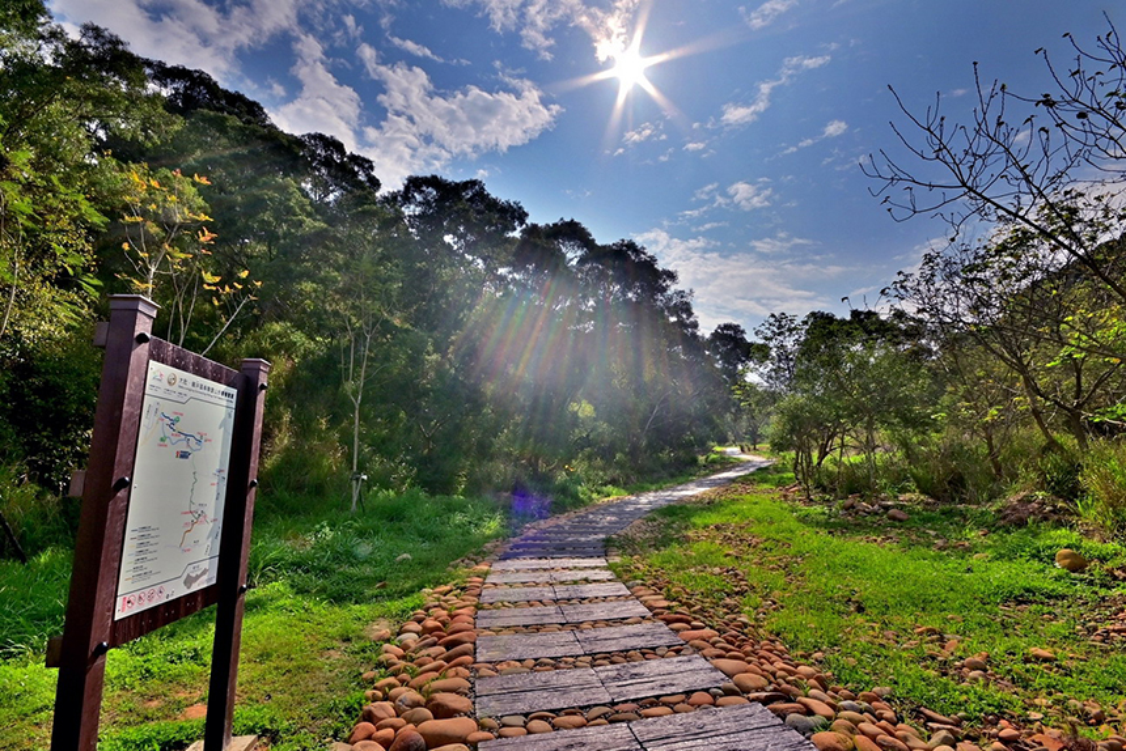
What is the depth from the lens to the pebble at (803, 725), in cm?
239.1
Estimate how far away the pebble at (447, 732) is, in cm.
229.1
